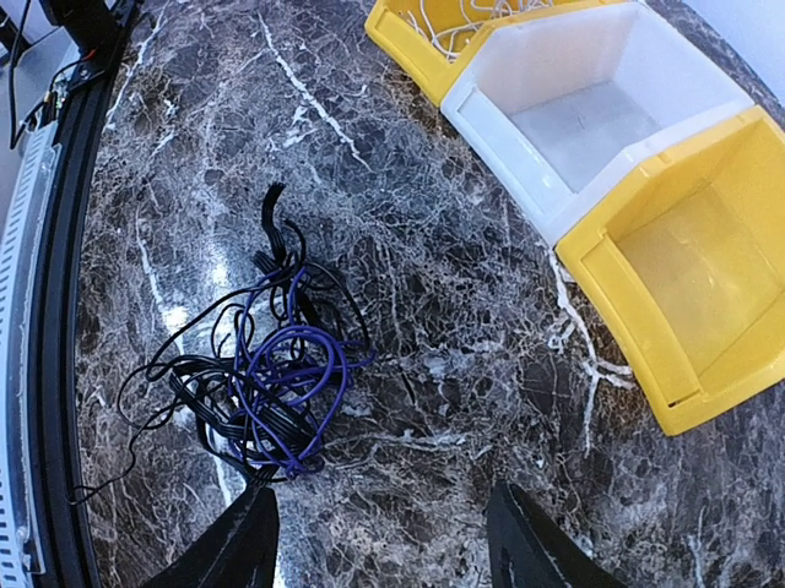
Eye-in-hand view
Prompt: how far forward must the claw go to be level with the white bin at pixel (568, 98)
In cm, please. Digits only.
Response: 25.9

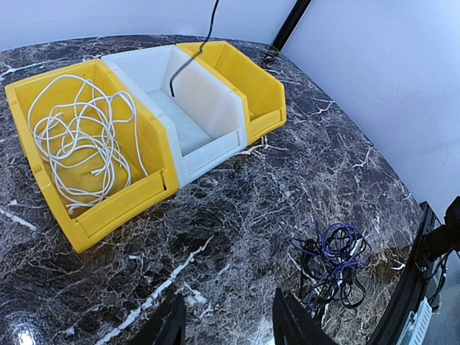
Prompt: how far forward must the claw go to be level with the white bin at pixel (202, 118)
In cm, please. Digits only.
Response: 28.3

